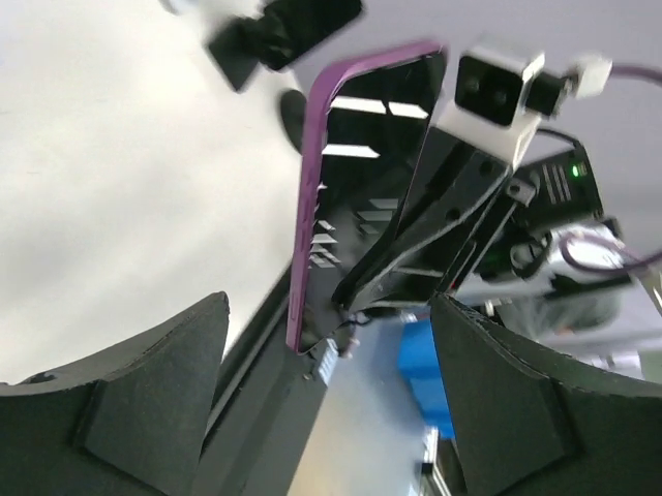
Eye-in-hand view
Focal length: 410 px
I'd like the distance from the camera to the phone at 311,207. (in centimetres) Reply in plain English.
Along the camera's viewing axis, the phone at 311,207 is 14.9 cm out.
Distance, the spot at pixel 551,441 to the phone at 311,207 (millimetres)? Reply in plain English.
The distance from the spot at pixel 551,441 to the phone at 311,207 is 106 mm.
